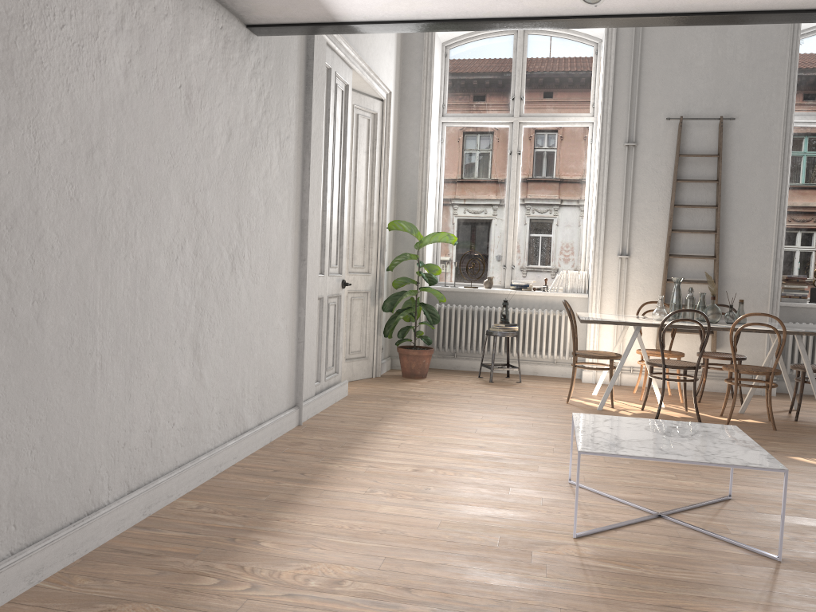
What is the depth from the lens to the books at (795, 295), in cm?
741.2
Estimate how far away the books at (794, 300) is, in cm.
741.7
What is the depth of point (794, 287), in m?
7.41
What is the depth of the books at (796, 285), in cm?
741.4
